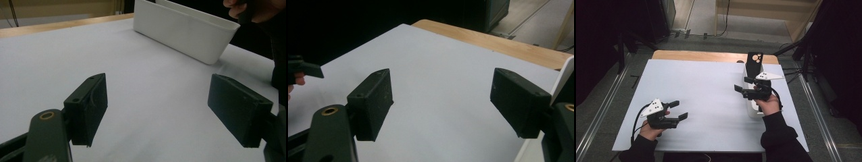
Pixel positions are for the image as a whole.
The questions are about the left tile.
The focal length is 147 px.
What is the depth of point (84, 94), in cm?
6.9
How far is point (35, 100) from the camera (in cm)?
19.6
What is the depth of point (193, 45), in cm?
35.7
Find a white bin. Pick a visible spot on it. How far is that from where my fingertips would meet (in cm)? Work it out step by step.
Where the fingertips would meet: at (155, 83), depth ~ 11.2 cm
White bin: at (182, 30), depth ~ 35.8 cm
Forward = object depth - fingertip depth = 35.8 - 11.2 = 24.6 cm
Right of the fingertips ~ 8.7 cm
Down from the fingertips ~ -12.5 cm
Total distance = sqrt(forward**2 + right**2 + down**2) = sqrt(24.6**2 + 8.7**2 + (-12.5)**2) = 28.9 cm
